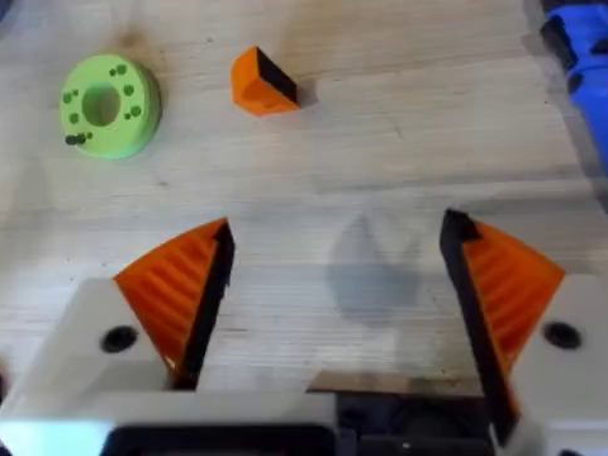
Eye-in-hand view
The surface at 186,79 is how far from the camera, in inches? about 16.2 in
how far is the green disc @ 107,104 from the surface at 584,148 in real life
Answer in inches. about 15.6 in
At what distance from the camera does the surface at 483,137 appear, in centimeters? about 34.0 cm
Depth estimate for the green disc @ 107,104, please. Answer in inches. about 16.8 in
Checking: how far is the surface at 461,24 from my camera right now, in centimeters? about 34.7 cm
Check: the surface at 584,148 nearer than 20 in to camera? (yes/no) yes
